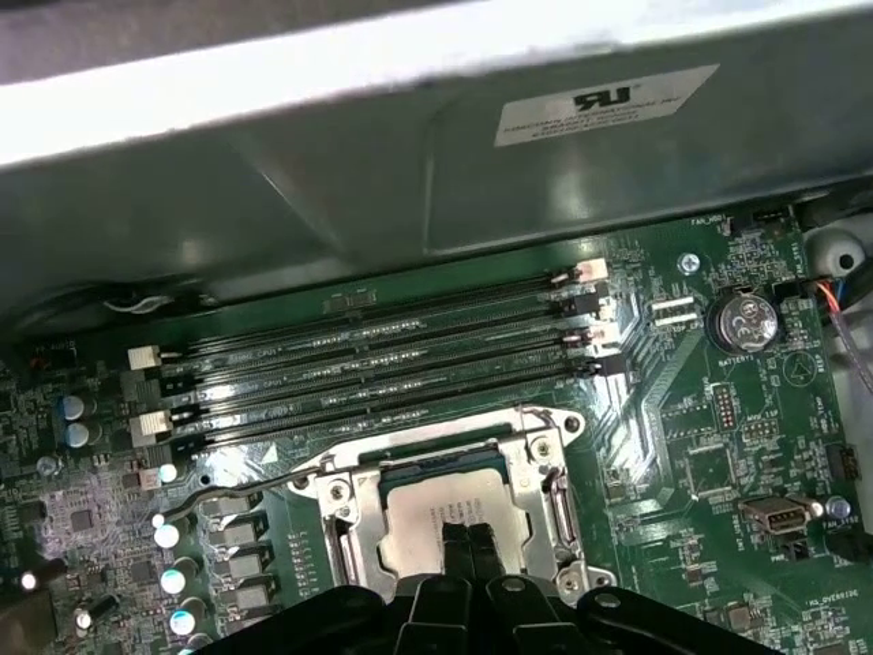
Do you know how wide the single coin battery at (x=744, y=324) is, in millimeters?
23 mm or so.

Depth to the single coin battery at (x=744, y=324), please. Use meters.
0.184 m from the camera.

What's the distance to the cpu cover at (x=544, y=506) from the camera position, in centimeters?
It's about 17.9 cm away.

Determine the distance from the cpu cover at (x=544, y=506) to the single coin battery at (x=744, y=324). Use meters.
approx 0.093 m

